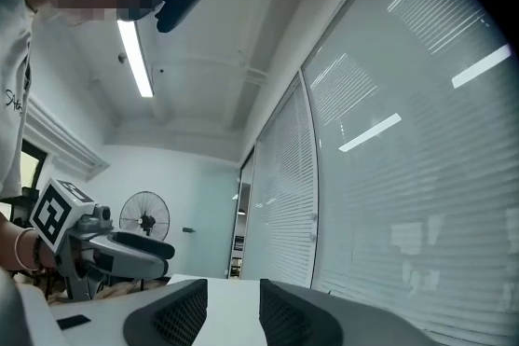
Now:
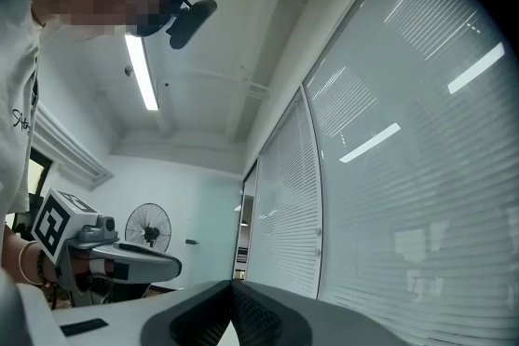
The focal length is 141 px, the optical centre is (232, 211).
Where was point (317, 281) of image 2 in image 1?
[311, 268]
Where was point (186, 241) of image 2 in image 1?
[183, 229]
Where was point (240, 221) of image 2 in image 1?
[237, 209]
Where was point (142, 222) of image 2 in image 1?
[138, 210]
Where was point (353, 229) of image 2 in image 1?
[349, 219]
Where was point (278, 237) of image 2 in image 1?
[273, 225]
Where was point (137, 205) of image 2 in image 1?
[132, 194]
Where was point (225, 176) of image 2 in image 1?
[223, 164]
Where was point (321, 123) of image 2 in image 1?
[320, 110]
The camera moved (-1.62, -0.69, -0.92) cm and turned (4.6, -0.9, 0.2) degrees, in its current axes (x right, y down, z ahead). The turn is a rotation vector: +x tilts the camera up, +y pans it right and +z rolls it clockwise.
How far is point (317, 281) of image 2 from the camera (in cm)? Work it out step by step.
In image 1: (311, 268)
Lens distortion: too large to triangulate
Depth ≈ 53.8 cm
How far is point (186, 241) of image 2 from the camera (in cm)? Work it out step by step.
In image 1: (183, 229)
Lens distortion: small
Corrected for the turn = (183, 229) rotated by (-4.6, 0.9, -0.2) degrees = (185, 241)
Parallax in x = 185 - 186 = -1 px, too small to triangulate
Depth ≈ 227.4 cm
